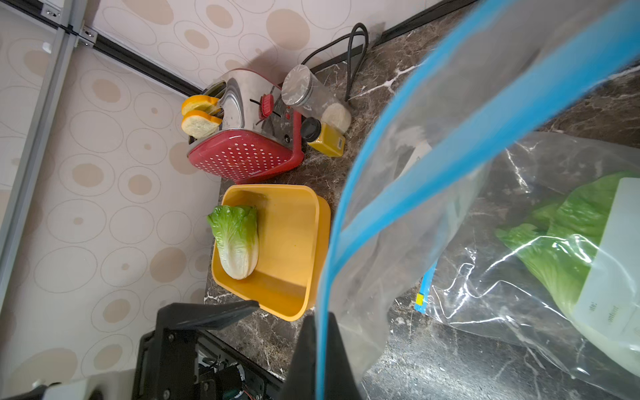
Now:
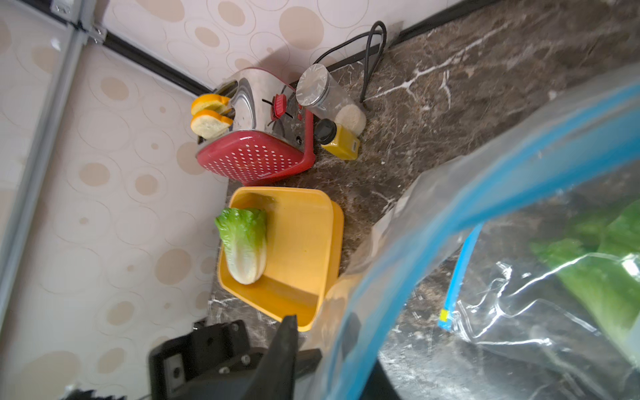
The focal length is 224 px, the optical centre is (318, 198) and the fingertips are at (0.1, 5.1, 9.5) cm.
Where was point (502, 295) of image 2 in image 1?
[470, 278]
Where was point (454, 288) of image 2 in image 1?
[429, 274]
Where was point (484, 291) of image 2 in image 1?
[455, 275]
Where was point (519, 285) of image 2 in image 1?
[484, 268]
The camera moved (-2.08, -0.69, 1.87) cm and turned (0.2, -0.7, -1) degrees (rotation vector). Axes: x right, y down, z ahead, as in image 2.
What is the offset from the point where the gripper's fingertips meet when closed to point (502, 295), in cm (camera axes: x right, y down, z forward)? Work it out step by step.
In image 1: (470, 278)
Lens distortion: small
Corrected for the turn = (470, 278) rotated by (-0.2, 0.7, 1) degrees = (473, 282)
Disparity in x = 473 − 502 = -29 px
Pixels from centre = 473 − 318 = 155 px
Depth = (focal length × move right − pixels from centre × move ahead) ÷ disparity = (224 × (-2.08) − 155 × 1.87) ÷ (-29) = (-465.92 − 289.85) ÷ (-29) = -755.77 ÷ (-29) = 26.1 cm
Right of the camera ≈ 21.5 cm
Down from the camera ≈ 10.5 cm
From the fingertips = (right, down, depth) − fingertips = (21.5, 10.5, 26.1) − (0.1, 5.1, 9.5) = (21.4, 5.4, 16.6) cm
Is that point where the fingertips would close? no
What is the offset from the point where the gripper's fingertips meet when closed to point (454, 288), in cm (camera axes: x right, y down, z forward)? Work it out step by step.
In image 1: (429, 274)
Lens distortion: small
Corrected for the turn = (429, 274) rotated by (-0.2, 0.7, 1) degrees = (431, 277)
Disparity in x = 431 − 454 = -23 px
Pixels from centre = 431 − 318 = 113 px
Depth = (focal length × move right − pixels from centre × move ahead) ÷ disparity = (224 × (-2.08) − 113 × 1.87) ÷ (-23) = (-465.92 − 211.31) ÷ (-23) = -677.23 ÷ (-23) = 29.4 cm
Right of the camera ≈ 17.9 cm
Down from the camera ≈ 11.0 cm
From the fingertips = (right, down, depth) − fingertips = (17.9, 11.0, 29.4) − (0.1, 5.1, 9.5) = (17.8, 5.9, 19.9) cm
Is that point where the fingertips would close? no
